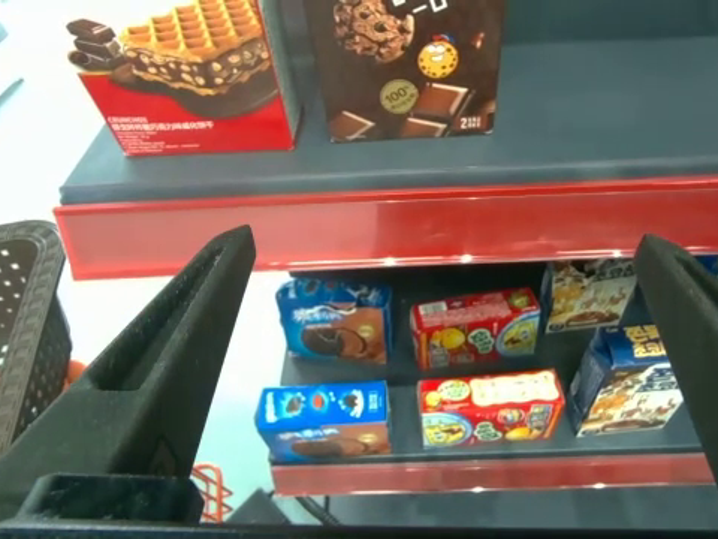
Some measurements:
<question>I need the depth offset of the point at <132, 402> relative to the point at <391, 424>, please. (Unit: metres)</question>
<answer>Around -0.428 m.</answer>
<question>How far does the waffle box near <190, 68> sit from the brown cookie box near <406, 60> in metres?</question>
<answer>Around 0.099 m.</answer>
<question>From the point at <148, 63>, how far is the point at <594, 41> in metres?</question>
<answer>Around 0.274 m.</answer>
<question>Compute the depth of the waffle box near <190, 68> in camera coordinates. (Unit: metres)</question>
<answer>Around 0.234 m.</answer>
